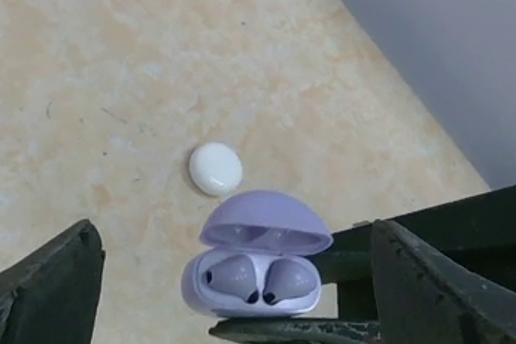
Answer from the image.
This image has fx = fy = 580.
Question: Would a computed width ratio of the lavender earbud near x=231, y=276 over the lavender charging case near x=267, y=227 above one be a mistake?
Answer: Yes

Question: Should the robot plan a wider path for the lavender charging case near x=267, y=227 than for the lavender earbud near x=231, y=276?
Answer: Yes

